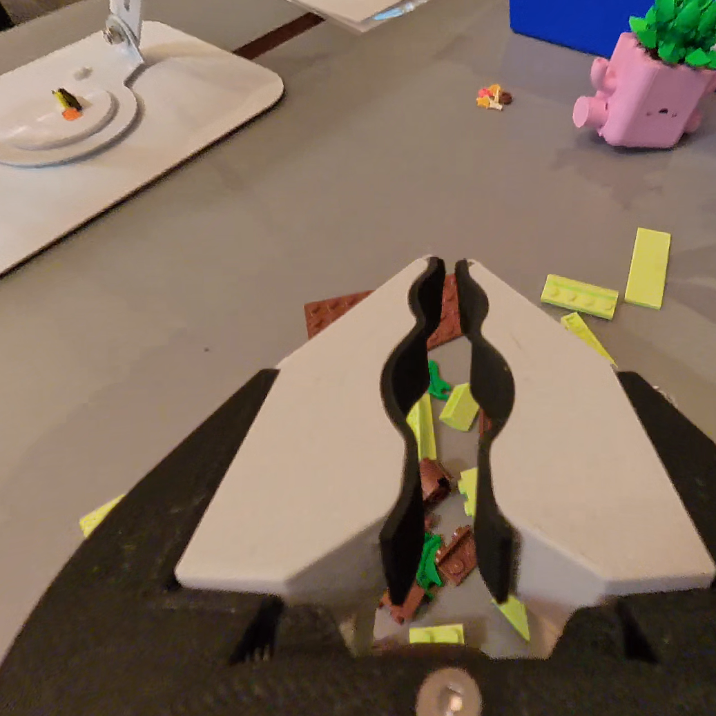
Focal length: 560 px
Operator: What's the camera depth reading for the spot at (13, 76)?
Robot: Seen from the camera, the spot at (13, 76) lies at a depth of 397 millimetres.
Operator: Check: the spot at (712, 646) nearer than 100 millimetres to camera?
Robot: yep
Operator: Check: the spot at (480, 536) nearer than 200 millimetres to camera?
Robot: yep
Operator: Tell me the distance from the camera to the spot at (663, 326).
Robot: From where the picture was taken, the spot at (663, 326) is about 222 millimetres away.
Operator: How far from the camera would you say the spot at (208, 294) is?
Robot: In camera coordinates, the spot at (208, 294) has a depth of 272 millimetres.
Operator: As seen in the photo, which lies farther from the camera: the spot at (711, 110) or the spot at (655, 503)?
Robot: Of the spot at (711, 110) and the spot at (655, 503), the one with the larger depth is the spot at (711, 110).
